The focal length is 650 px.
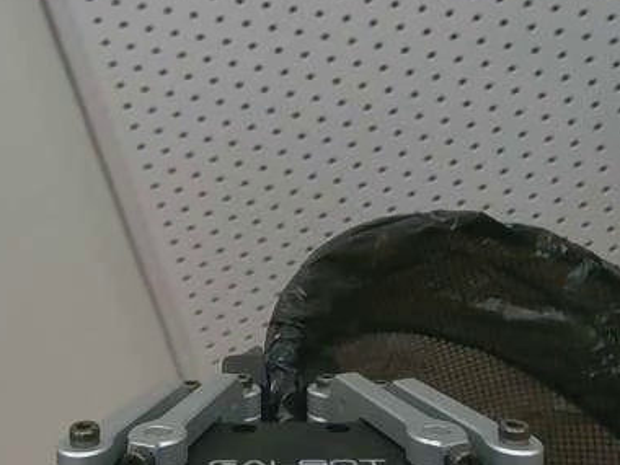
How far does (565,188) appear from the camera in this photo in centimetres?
50.8

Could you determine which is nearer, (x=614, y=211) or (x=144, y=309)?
(x=614, y=211)

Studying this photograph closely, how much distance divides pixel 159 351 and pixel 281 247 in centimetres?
18.6

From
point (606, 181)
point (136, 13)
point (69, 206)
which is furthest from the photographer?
point (69, 206)

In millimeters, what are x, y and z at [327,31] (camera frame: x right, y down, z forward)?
(11, -146, 466)

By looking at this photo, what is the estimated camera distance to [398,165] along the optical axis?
50.1cm

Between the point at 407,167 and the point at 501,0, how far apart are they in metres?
0.134

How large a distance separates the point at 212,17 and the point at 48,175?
0.700 feet

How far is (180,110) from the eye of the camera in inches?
19.03

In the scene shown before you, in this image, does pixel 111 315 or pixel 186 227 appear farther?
pixel 111 315

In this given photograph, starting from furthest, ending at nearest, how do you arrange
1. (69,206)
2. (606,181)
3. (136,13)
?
(69,206), (606,181), (136,13)

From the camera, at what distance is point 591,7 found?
0.463 meters

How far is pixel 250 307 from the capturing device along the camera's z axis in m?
0.540

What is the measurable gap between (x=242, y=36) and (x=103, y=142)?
0.156 meters

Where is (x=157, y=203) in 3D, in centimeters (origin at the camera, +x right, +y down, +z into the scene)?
(-12.4, -2.4, 51.0)

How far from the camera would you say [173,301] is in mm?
565

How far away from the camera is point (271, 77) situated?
1.564 feet

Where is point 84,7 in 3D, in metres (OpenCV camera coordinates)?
(-0.168, -0.167, 0.457)

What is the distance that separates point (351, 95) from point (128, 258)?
0.840 feet

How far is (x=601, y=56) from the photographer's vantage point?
18.72 inches

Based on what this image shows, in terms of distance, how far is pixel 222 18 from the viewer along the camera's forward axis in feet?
1.531

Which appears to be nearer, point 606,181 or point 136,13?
point 136,13

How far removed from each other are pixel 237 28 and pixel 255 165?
0.104 m
